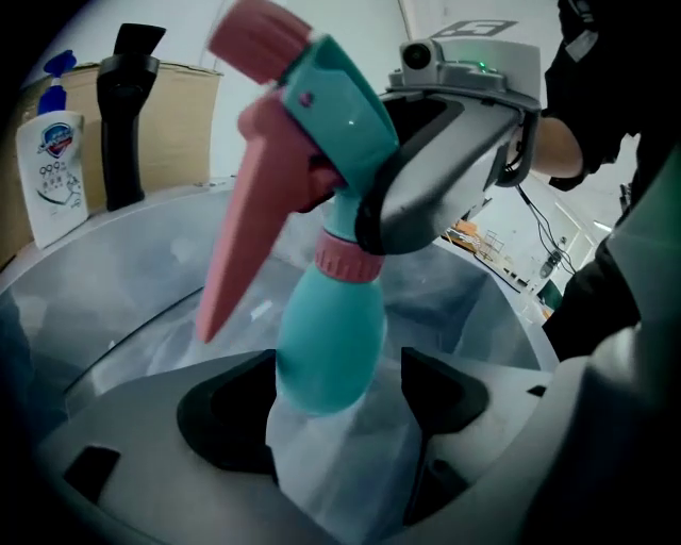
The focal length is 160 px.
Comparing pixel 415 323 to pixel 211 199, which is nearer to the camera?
pixel 211 199

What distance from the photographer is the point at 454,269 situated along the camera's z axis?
17.9 centimetres

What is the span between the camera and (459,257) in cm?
17.1

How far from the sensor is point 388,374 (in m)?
0.16

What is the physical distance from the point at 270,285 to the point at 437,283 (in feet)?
0.81

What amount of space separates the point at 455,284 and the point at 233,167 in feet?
1.50

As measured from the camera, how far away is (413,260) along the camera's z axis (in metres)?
0.20

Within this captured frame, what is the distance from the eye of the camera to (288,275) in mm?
276

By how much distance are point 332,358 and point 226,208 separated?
23.0 cm

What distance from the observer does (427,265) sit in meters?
0.19

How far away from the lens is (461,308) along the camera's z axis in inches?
7.57

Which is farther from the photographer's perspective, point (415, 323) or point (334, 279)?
point (415, 323)

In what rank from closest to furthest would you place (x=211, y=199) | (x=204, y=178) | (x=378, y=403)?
(x=378, y=403), (x=211, y=199), (x=204, y=178)

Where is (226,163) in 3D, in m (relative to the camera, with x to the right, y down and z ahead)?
(-0.231, -0.218, 0.250)

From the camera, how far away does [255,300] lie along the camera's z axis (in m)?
0.21

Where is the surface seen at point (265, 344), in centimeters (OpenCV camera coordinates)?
(-8.8, 8.7, 17.0)

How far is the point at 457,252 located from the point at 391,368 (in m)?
0.17

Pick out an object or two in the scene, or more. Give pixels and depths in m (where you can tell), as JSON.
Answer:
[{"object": "soap bottle", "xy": [53, 165]}, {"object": "teal spray bottle", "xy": [325, 342], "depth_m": 0.048}]
